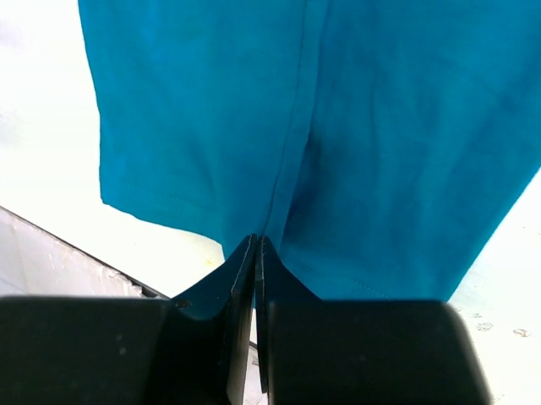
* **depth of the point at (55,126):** 20.5 cm
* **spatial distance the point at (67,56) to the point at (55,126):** 4.9 cm
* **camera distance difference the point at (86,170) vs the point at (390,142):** 8.0 cm
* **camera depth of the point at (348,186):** 14.8 cm
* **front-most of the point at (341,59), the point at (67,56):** the point at (341,59)
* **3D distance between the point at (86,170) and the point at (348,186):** 16.8 cm
